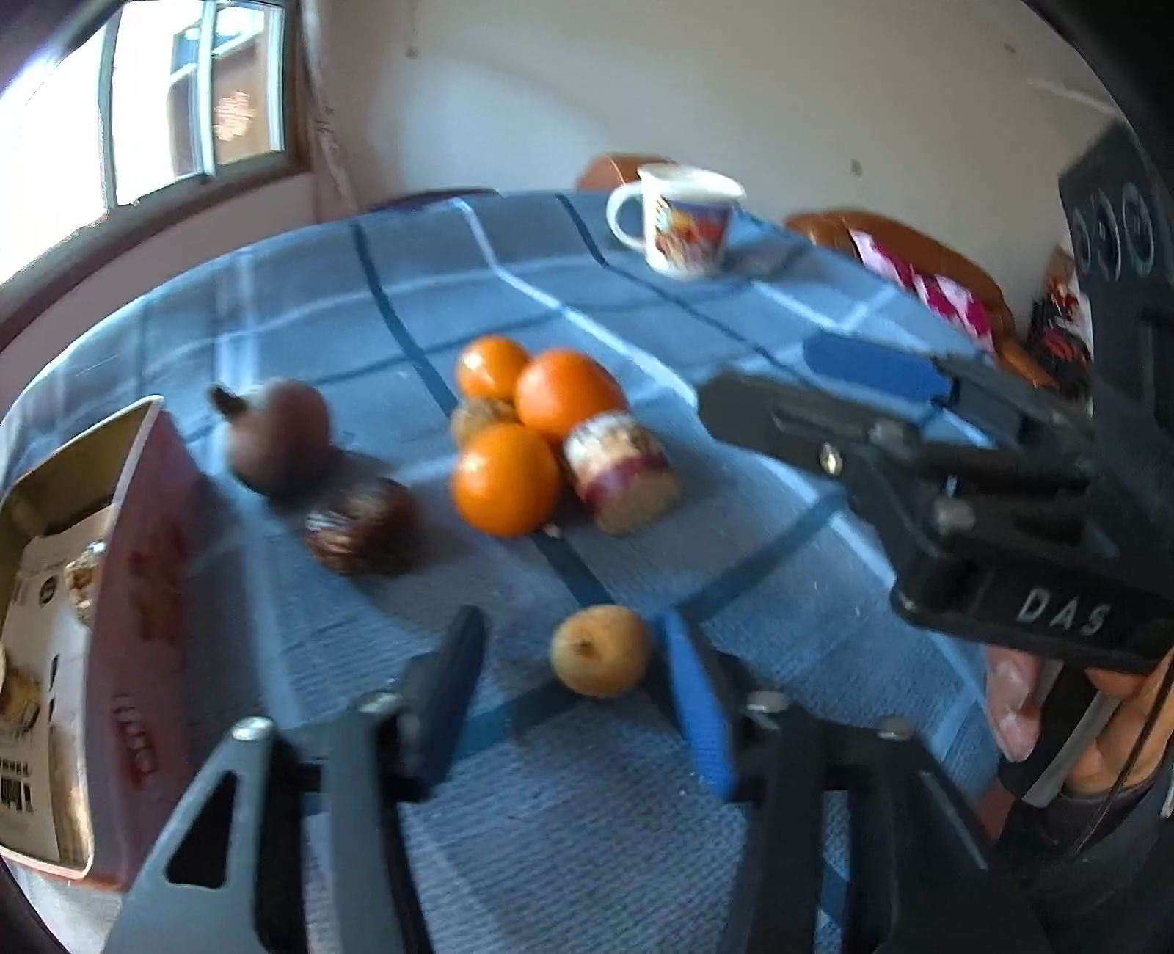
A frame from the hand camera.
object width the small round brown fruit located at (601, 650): 0.026 metres.
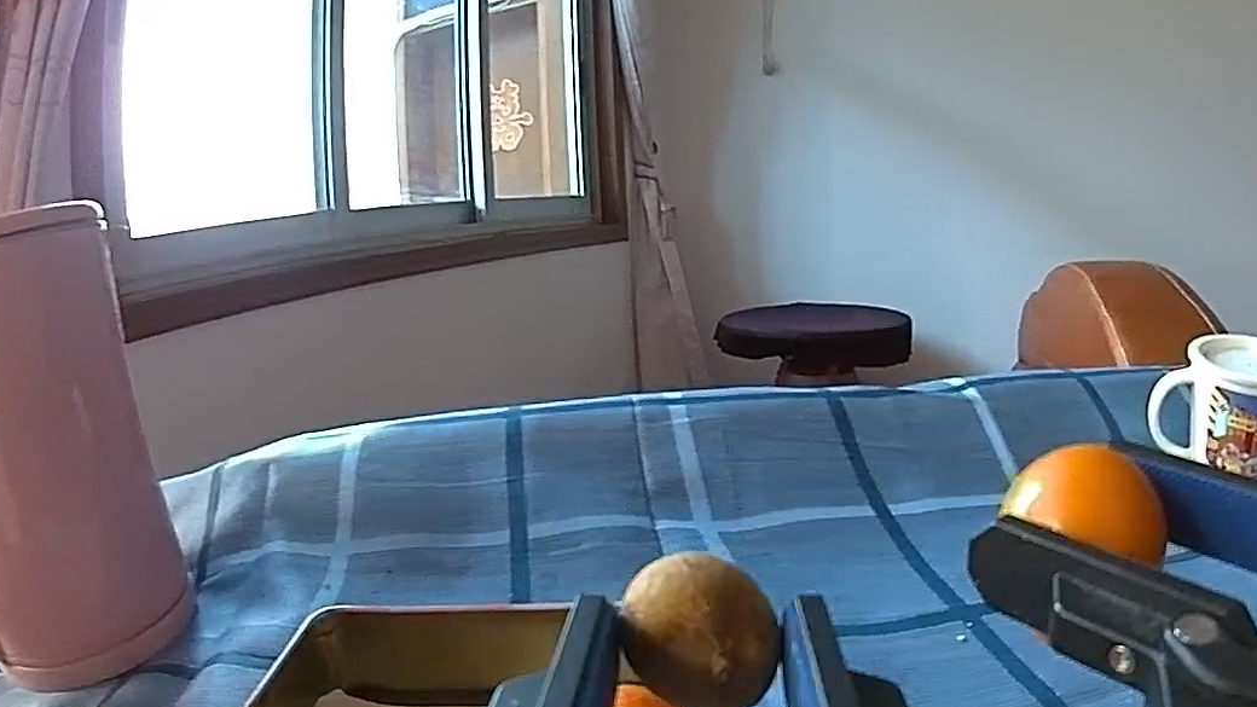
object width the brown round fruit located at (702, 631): 0.028 metres.
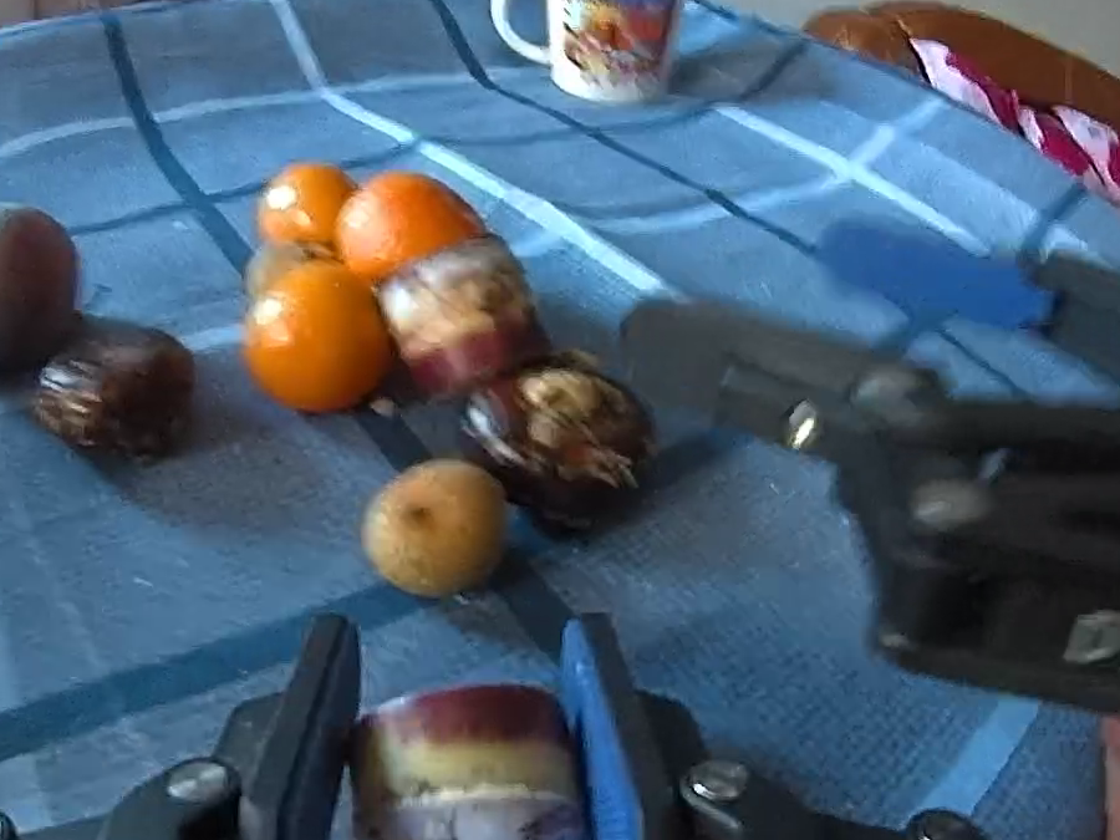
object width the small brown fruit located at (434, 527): 0.027 metres.
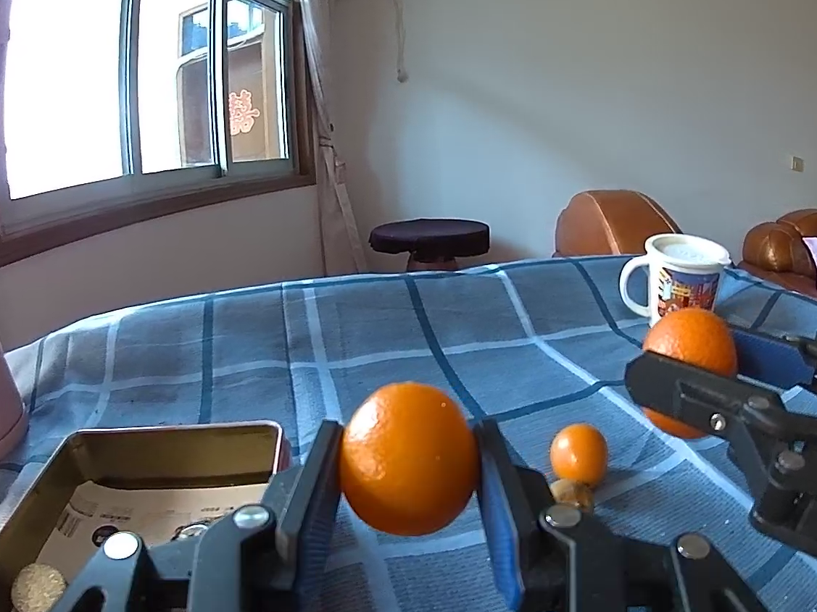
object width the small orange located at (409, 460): 0.034 metres.
